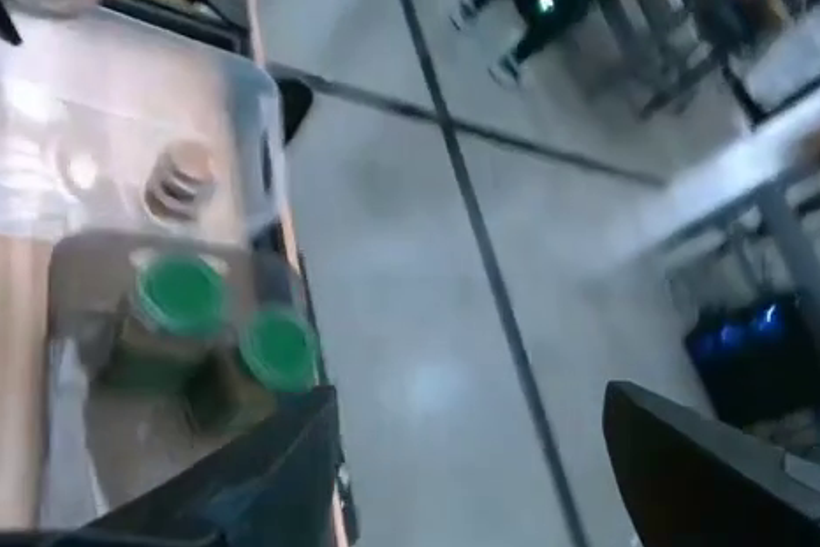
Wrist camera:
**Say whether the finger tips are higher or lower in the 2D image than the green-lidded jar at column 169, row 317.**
lower

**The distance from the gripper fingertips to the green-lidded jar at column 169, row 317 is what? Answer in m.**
0.215m

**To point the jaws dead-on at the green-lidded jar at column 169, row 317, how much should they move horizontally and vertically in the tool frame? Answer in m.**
left by 0.132m; down by 0.042m

